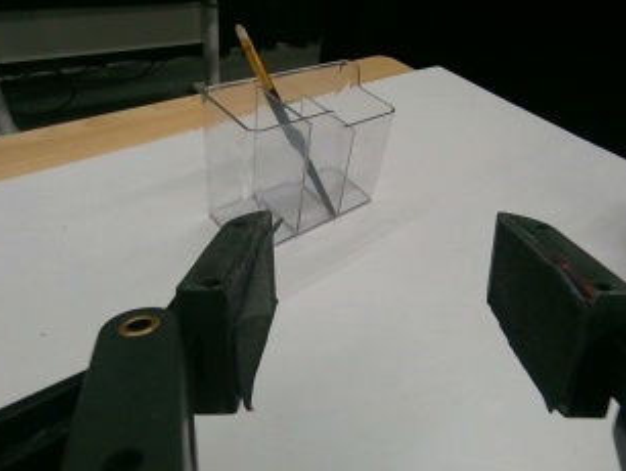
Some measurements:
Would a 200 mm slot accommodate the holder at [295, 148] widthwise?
Yes.
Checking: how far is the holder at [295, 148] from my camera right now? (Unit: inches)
10.9
